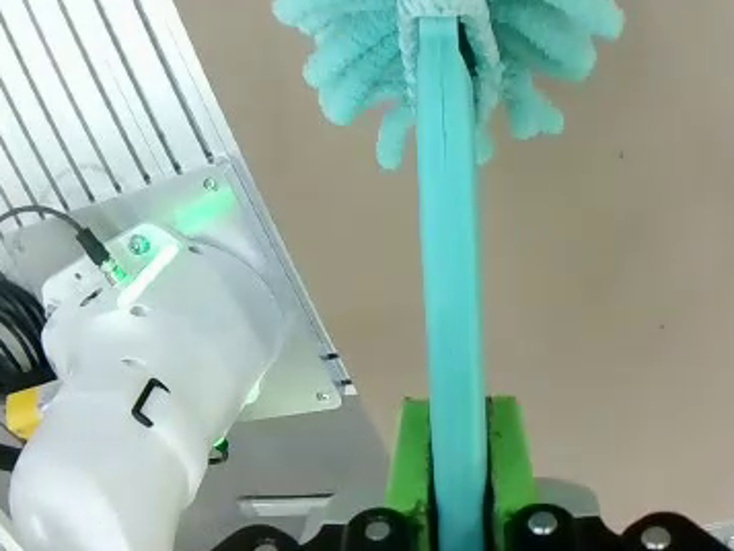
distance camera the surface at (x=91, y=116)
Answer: 55.1 cm
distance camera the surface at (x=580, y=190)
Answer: 33.5 cm
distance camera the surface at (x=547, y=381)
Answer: 40.3 cm
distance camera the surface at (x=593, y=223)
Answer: 34.3 cm
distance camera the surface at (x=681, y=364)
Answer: 37.2 cm
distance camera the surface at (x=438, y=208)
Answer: 11.8 cm
